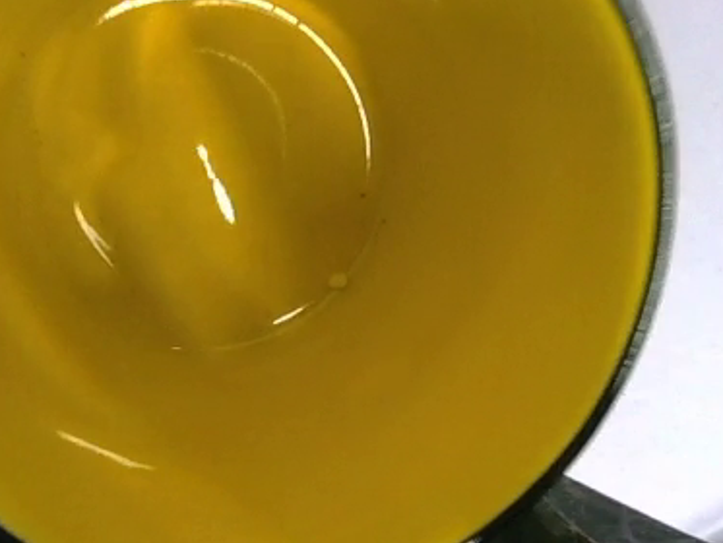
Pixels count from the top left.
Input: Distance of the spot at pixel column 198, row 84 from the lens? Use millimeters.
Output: 124mm
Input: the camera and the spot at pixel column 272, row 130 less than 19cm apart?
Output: yes
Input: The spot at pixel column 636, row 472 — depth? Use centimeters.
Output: 21.3cm
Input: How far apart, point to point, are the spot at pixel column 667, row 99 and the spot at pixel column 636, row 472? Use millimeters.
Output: 99mm
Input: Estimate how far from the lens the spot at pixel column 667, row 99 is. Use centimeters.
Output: 18.7cm
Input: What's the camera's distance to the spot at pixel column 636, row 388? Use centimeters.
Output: 20.7cm
